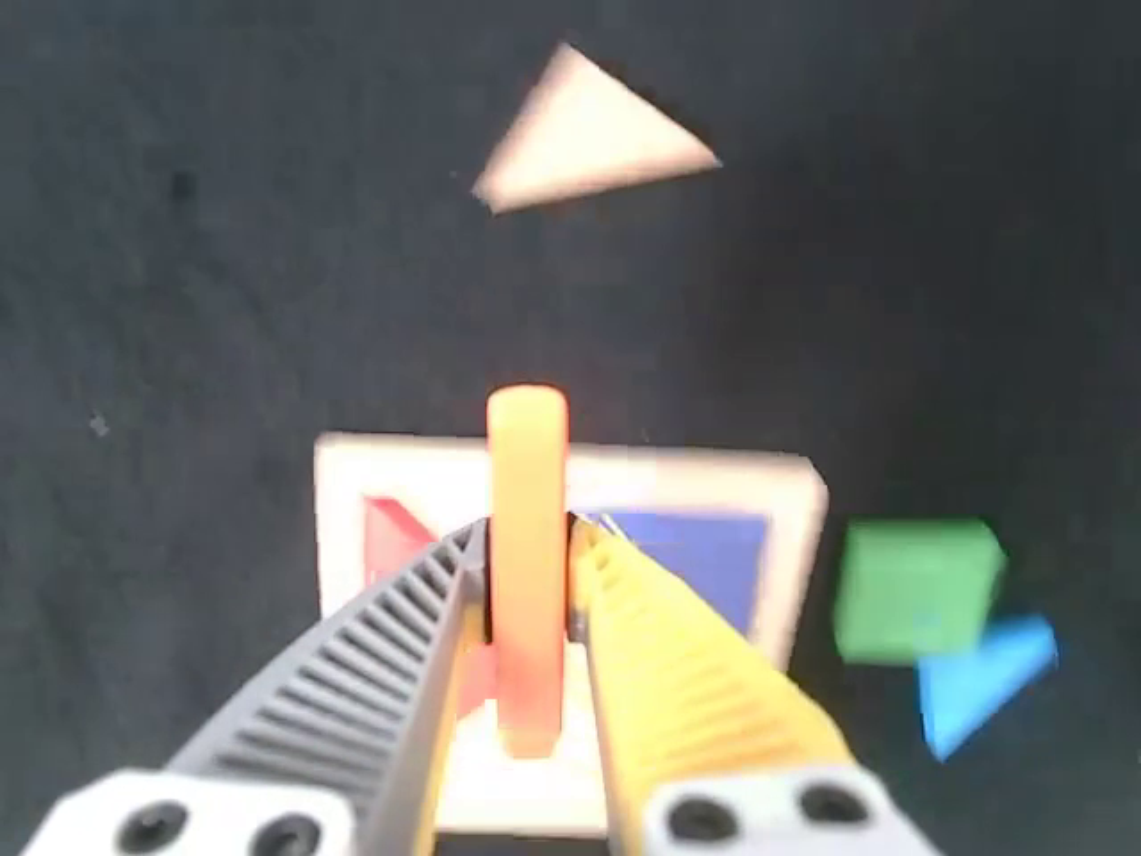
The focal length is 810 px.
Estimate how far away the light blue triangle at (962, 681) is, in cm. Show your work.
Physical size ≈ 4.1 cm
Opposite edges: (923, 717), (1036, 617)
Apparent size = sqrt((1036 - 923)^2 + (717 - 617)^2) = 151 px
Depth = focal length * physical size / apparent size = 810 * 4.1 / 151 = 22.0 cm
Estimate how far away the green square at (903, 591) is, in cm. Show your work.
Physical size ≈ 3.8 cm
Opposite edges: (840, 591), (993, 591)
Apparent size = 993 - 840 = 153 px
Depth = focal length * physical size / apparent size = 810 * 3.8 / 153 = 20.1 cm
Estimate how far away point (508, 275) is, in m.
0.18
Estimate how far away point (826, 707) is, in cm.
23.3
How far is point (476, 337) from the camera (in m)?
0.19
